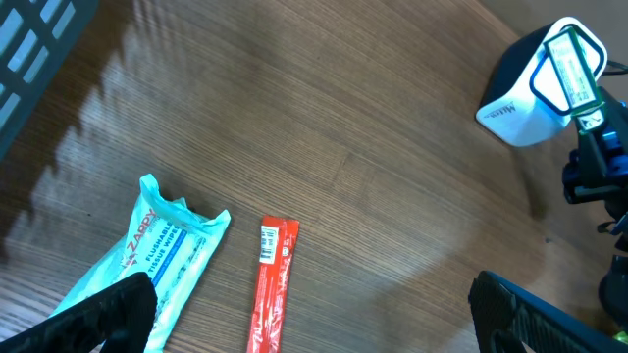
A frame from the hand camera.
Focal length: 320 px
Measured at the fingertips, my distance to the red stick packet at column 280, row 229 is 20 cm.
